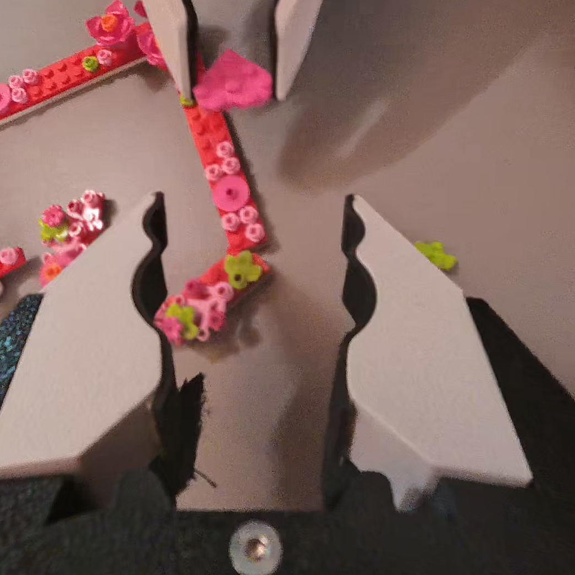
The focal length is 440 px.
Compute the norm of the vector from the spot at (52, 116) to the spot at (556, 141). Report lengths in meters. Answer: About 0.231 m, straight-line.
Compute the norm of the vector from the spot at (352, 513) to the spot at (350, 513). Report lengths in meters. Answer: About 0.004 m, straight-line.
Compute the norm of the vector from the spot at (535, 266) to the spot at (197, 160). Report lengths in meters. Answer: About 0.146 m, straight-line.
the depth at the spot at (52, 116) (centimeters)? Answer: 20.9 cm or so.
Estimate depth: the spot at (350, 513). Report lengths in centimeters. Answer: 5.8 cm from the camera.
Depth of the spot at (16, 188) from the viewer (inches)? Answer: It's roughly 8.1 in from the lens.
